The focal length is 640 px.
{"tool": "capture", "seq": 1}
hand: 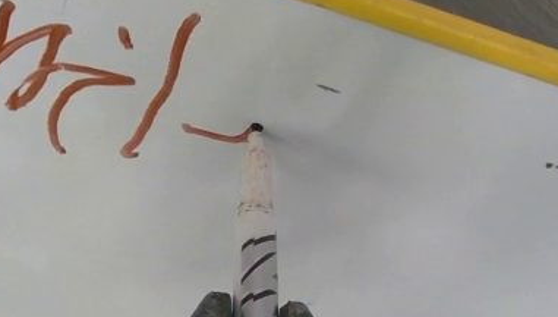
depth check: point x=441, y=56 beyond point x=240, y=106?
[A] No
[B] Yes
[A]
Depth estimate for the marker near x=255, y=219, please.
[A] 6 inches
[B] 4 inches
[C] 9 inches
[A]
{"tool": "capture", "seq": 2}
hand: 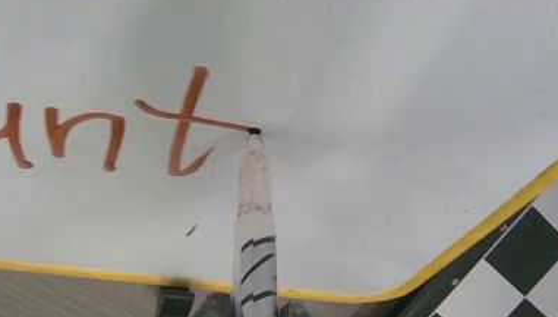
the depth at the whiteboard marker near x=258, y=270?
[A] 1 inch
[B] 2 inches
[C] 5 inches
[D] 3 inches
[C]
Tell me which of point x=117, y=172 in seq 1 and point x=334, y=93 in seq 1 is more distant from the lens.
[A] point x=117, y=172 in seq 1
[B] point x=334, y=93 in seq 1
[A]
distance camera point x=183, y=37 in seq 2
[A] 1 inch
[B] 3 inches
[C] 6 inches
[C]
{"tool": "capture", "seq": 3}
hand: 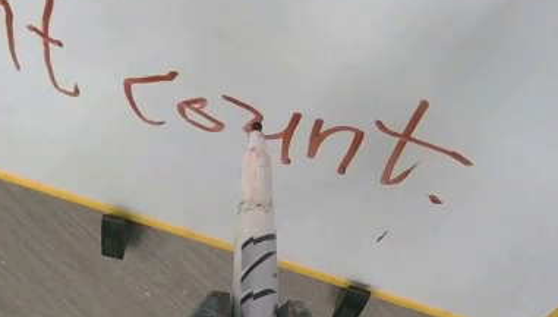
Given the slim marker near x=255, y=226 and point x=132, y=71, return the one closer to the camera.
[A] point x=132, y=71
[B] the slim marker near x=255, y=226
[B]
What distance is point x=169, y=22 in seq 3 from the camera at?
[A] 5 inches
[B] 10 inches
[B]
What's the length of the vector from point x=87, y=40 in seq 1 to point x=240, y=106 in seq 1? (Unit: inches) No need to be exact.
2 inches
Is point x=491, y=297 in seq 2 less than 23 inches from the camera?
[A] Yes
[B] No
[A]
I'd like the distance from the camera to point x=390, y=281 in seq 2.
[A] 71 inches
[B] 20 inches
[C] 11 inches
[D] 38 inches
[C]
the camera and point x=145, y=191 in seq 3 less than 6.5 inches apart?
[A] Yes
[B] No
[B]
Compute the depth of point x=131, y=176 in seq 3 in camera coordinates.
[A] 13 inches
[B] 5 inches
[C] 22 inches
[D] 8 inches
[A]
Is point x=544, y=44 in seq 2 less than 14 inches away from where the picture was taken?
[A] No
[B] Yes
[B]
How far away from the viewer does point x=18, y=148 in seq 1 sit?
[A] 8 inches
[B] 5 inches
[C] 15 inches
[A]
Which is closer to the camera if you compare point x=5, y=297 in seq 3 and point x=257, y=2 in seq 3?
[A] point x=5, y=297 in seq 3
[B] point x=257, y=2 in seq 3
[B]
